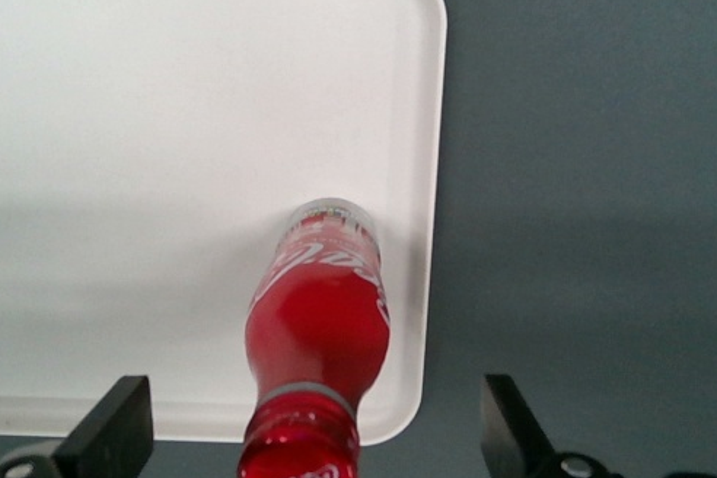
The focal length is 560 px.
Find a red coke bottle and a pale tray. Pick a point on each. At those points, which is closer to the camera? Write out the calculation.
Red coke bottle: pixel (318, 315), depth ≈ 17.6 cm
Pale tray: pixel (93, 134), depth ≈ 29.3 cm
Depths: 17.6 < 29.3
Answer: red coke bottle
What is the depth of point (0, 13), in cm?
28.0
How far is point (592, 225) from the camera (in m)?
0.310
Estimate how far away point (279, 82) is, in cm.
28.9
